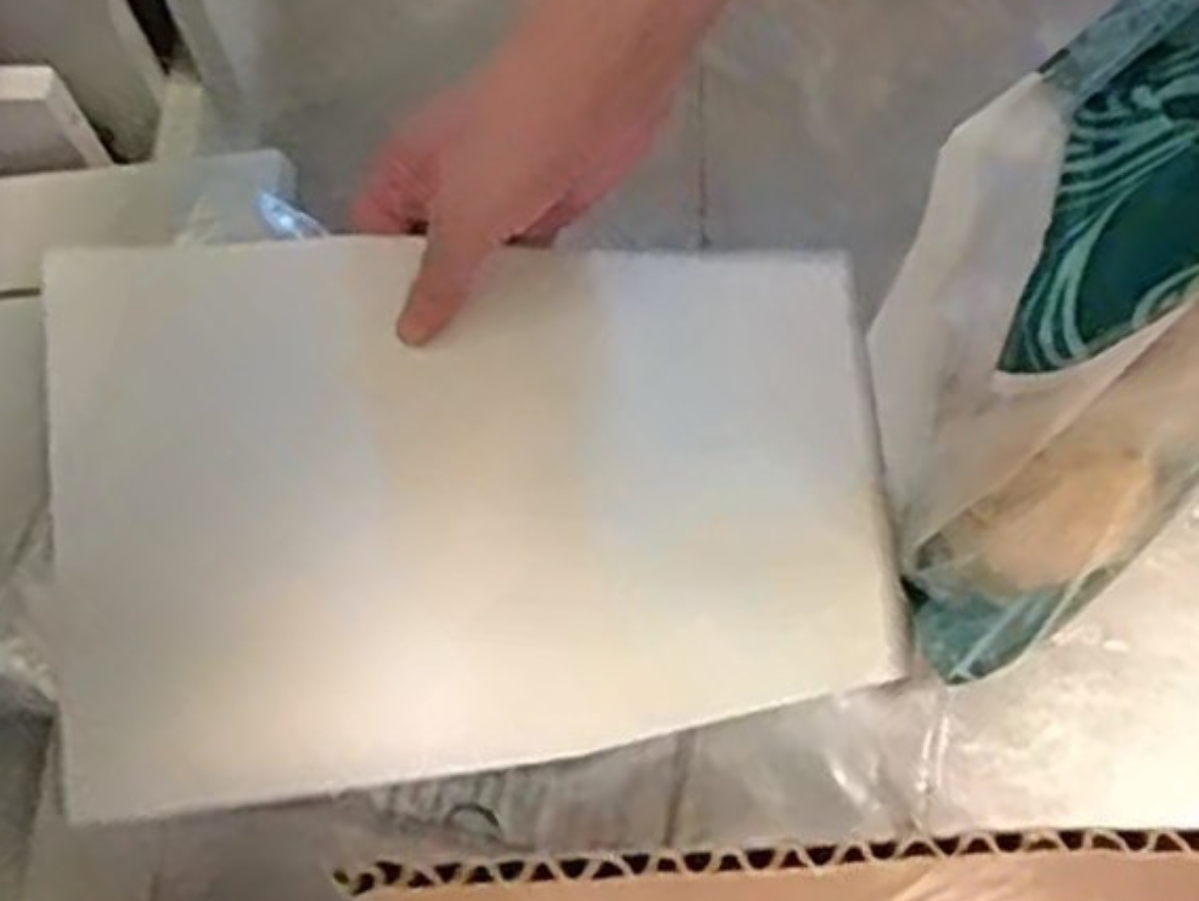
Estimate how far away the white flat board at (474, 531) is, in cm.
44.9
